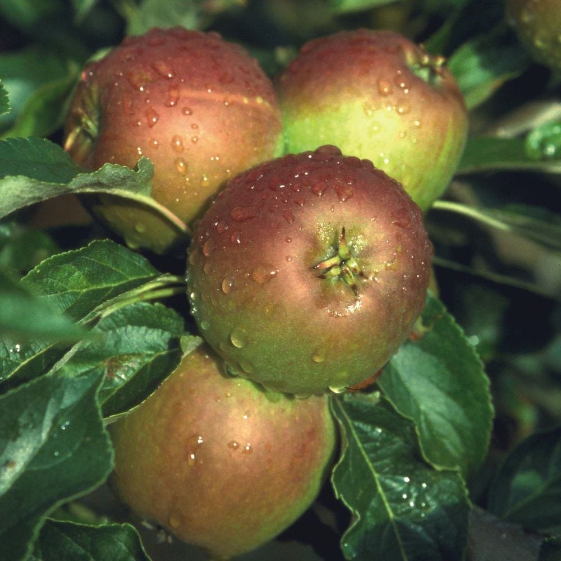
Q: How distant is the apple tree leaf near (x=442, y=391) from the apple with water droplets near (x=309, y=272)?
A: Just about 9.9 centimeters.
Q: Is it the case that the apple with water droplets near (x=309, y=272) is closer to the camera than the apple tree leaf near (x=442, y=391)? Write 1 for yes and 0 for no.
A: 1
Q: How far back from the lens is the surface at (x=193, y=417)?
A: 33.9 centimeters, roughly.
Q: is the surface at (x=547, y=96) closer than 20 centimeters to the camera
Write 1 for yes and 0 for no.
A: 0
